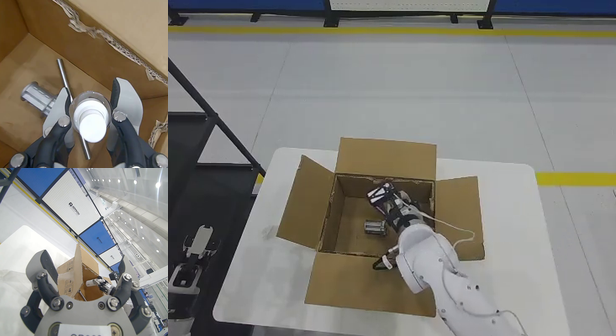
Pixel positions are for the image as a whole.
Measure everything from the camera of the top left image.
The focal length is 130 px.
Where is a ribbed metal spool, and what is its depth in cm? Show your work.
Location: (35, 95)
Edge pixels: (33, 106), (43, 88)
Size in the image = sqrt((43 - 33)^2 + (106 - 88)^2) = 21 px
Actual size: about 3.8 cm
Depth = focal length * actual size / size in the image = 130 * 3.8 / 21 = 23.5 cm
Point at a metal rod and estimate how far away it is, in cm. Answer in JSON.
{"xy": [63, 75], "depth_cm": 29.6}
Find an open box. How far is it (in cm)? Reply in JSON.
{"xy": [115, 9], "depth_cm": 17.3}
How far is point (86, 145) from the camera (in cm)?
27.8
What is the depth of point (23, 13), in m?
0.232
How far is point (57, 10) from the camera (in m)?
0.176
